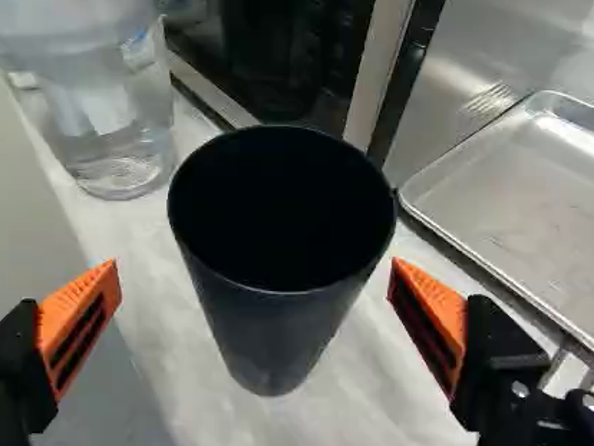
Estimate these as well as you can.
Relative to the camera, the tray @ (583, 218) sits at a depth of 37.5 cm.
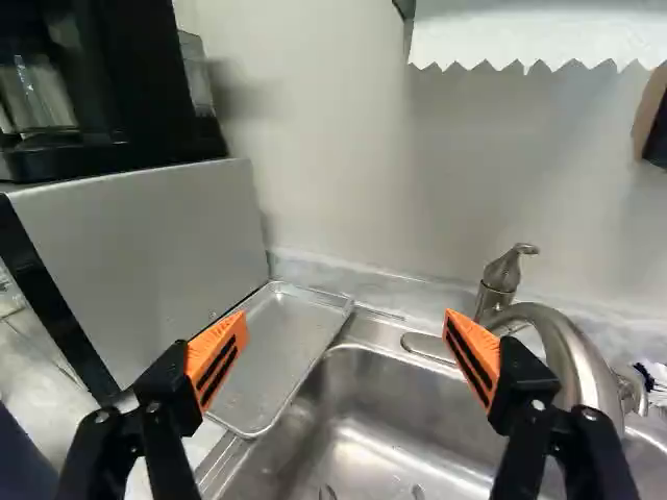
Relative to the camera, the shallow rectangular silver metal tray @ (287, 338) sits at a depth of 49.8 cm.
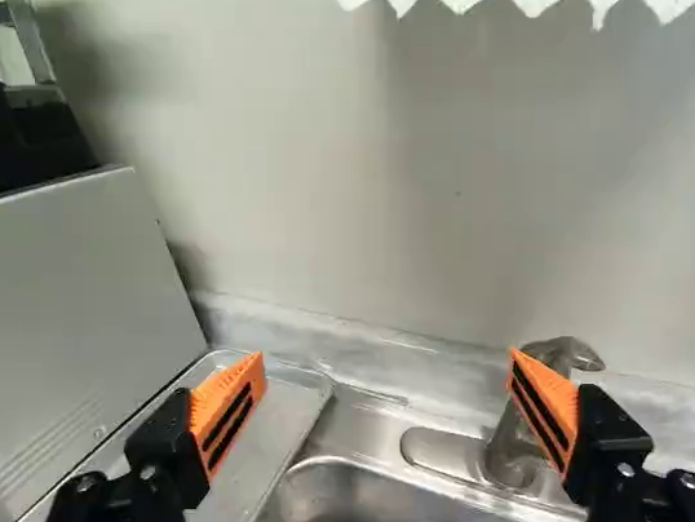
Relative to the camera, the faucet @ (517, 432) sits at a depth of 26.8 cm.
